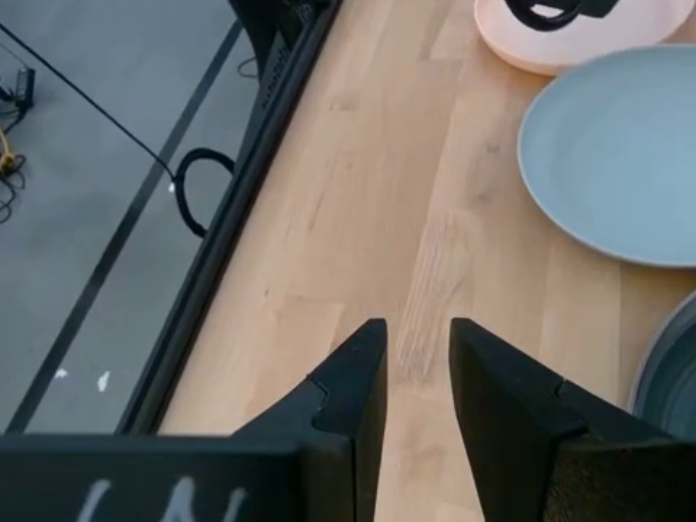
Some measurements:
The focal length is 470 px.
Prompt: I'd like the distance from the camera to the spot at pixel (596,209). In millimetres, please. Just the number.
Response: 325

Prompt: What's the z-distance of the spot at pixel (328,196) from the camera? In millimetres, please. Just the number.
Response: 410

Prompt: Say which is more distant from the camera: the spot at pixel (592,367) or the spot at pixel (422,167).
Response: spot at pixel (422,167)

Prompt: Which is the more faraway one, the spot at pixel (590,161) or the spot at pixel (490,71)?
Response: spot at pixel (490,71)

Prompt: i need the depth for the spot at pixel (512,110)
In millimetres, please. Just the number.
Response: 396

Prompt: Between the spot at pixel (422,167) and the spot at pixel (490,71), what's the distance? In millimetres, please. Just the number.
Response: 121

